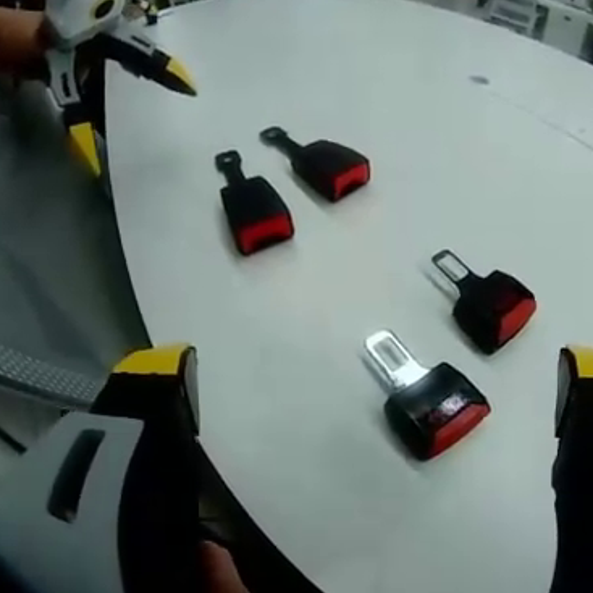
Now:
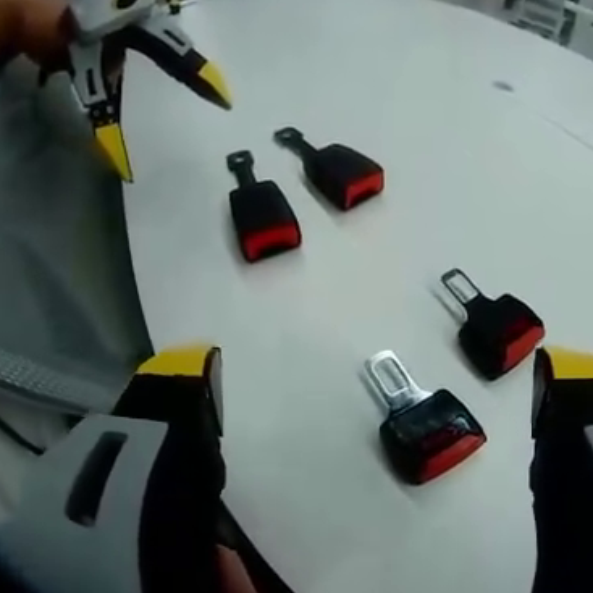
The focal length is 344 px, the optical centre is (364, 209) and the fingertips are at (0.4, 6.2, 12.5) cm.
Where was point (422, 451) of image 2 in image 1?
[429, 425]
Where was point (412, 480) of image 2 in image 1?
[421, 455]
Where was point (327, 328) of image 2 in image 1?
[324, 313]
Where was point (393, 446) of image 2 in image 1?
[399, 422]
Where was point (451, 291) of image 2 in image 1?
[442, 271]
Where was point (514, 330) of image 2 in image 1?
[506, 303]
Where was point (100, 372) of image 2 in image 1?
[98, 364]
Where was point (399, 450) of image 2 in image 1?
[406, 425]
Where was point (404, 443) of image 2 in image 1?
[410, 418]
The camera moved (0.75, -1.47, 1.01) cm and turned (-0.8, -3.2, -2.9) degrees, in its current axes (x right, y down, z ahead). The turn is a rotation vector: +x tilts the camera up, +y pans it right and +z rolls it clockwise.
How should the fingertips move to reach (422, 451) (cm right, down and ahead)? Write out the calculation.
Same point in image 1: (429, 425)
Lens distortion: too large to triangulate
Depth ≈ 15.7 cm
Right of the camera ≈ 3.3 cm
Down from the camera ≈ 13.7 cm
From the fingertips = (right, down, depth) - fingertips = (3.3, 13.7, 15.7) - (0.4, 6.2, 12.5) = (2.9, 7.5, 3.2) cm
Between the fingers? no
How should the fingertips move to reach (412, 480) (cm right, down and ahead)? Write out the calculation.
Same point in image 1: (421, 455)
Lens distortion: too large to triangulate
Depth ≈ 15.8 cm
Right of the camera ≈ 2.9 cm
Down from the camera ≈ 16.4 cm
From the fingertips = (right, down, depth) - fingertips = (2.9, 16.4, 15.8) - (0.4, 6.2, 12.5) = (2.5, 10.2, 3.3) cm
Between the fingers? no
